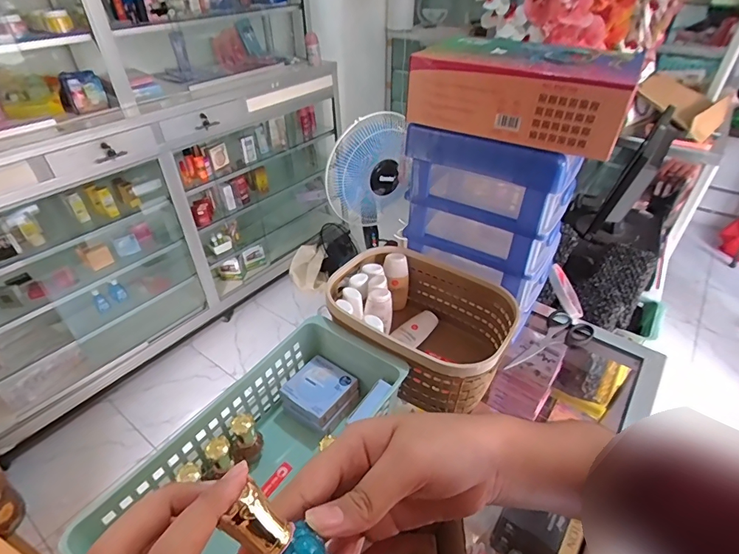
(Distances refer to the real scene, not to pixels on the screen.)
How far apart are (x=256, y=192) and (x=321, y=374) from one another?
1543 mm

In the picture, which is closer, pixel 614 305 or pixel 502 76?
pixel 502 76

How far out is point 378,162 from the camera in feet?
4.636

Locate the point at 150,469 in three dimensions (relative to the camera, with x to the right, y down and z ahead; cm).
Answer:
(-19.2, 16.9, 36.5)

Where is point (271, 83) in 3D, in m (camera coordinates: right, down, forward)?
(-0.401, -0.793, 1.710)

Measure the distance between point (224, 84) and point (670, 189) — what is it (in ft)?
5.049

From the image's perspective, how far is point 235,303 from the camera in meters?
1.965

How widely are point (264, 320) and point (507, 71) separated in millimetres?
1783

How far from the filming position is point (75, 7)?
4.588 ft

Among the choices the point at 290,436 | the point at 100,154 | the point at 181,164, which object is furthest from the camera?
the point at 181,164

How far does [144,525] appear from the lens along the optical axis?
0.165 metres

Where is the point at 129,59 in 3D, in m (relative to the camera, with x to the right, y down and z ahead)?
(-0.996, -0.905, 1.732)

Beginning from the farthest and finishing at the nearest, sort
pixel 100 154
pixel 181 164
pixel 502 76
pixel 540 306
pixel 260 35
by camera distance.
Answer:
pixel 260 35, pixel 181 164, pixel 100 154, pixel 540 306, pixel 502 76

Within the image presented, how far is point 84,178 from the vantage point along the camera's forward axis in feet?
4.299

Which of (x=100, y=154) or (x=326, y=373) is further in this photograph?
(x=100, y=154)

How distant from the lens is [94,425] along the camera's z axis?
5.035ft

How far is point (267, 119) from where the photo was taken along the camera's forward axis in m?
1.844

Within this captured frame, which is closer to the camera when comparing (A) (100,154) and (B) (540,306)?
(B) (540,306)

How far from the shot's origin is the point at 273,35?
206.7 cm

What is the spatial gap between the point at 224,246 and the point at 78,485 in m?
1.023

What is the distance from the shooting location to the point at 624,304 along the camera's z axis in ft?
2.484

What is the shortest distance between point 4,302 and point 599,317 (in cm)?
165.9

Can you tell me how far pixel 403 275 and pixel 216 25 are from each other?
1888 mm
